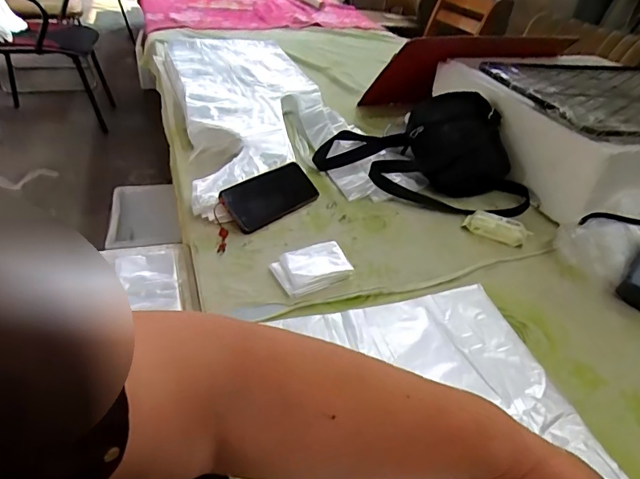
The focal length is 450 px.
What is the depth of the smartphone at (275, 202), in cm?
75.9
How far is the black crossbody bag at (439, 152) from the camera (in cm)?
84.7
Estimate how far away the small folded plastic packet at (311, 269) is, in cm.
62.5
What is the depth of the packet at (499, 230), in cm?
73.8
